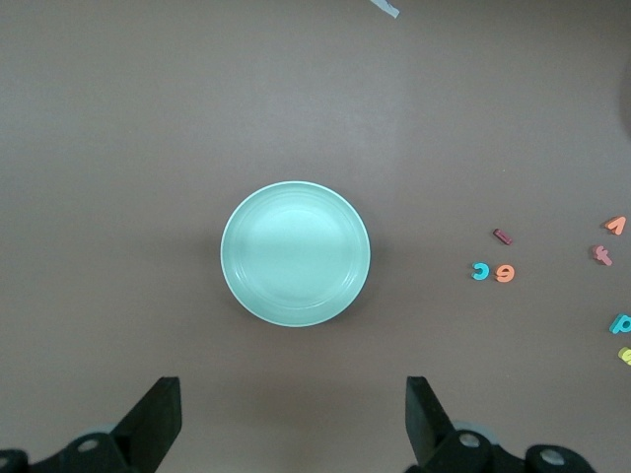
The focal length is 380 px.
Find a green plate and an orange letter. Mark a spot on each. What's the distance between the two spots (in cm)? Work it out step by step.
Green plate: at (294, 241), depth: about 52.5 cm
Orange letter: at (505, 271), depth: about 53.6 cm
Difference across the image: about 29.9 cm
Depth difference = 53.6 - 52.5 = 1.1 cm
Distance = sqrt(difference across the image^2 + depth difference^2) = sqrt(29.9^2 + 1.1^2) = 29.9 cm
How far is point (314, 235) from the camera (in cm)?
52.3
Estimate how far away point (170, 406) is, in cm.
14.0
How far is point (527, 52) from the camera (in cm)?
49.2
